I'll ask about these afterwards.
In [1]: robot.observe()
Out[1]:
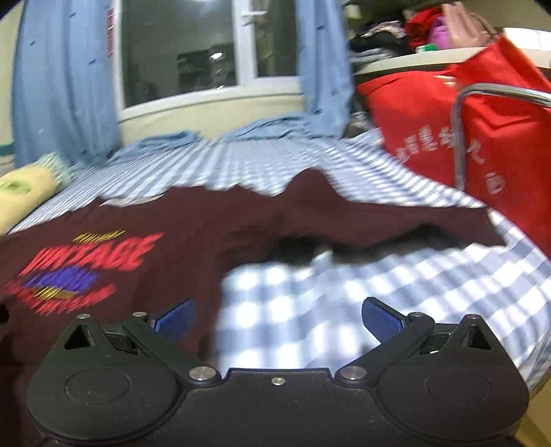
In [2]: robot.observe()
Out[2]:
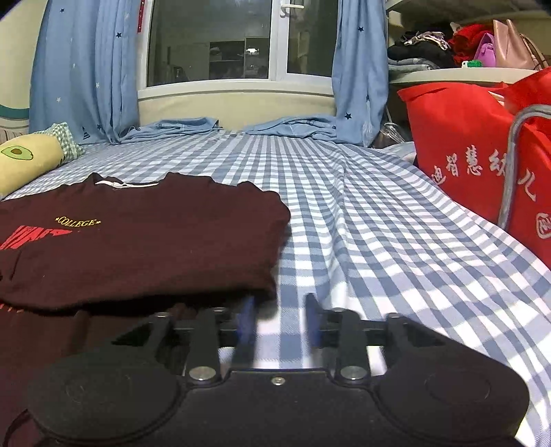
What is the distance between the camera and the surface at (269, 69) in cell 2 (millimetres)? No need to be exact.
1296 mm.
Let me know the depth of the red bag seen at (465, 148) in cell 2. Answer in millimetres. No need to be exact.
357 mm.
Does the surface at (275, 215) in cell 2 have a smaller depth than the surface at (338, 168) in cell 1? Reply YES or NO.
YES.
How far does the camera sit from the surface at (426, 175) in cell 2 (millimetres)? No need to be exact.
497 mm.
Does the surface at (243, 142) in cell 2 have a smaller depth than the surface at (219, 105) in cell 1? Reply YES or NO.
YES.
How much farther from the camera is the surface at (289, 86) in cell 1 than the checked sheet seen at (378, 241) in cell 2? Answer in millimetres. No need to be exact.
1074 mm.
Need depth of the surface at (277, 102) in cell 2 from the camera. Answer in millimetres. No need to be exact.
1314 mm.
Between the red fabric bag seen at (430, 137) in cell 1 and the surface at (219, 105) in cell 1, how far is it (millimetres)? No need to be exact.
1284 mm.
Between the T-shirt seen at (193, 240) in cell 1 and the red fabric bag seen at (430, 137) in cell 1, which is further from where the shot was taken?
The red fabric bag.
